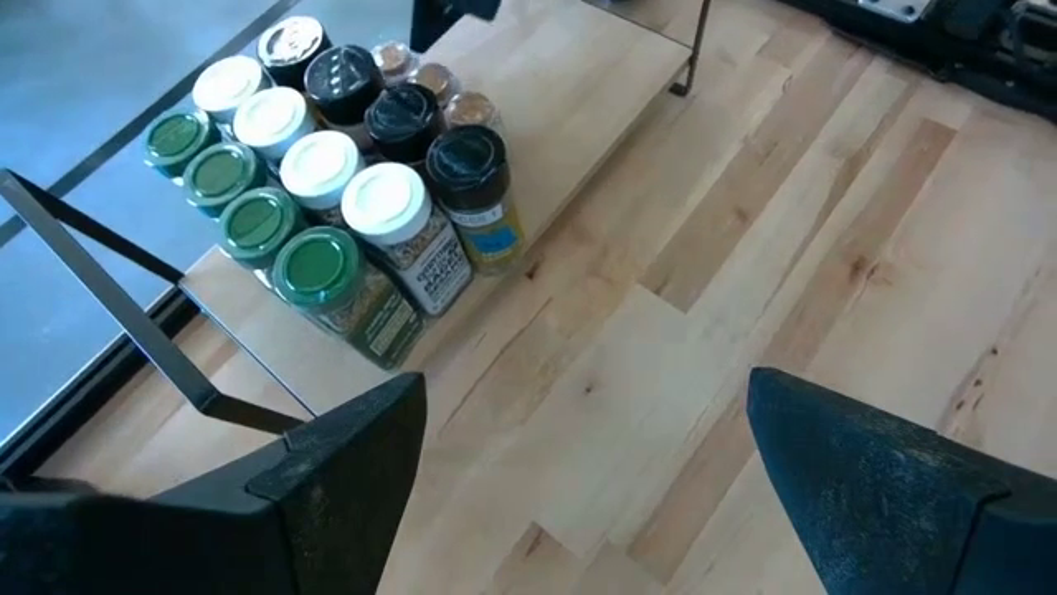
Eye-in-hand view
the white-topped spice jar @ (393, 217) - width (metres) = 0.04
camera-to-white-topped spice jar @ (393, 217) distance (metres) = 0.27
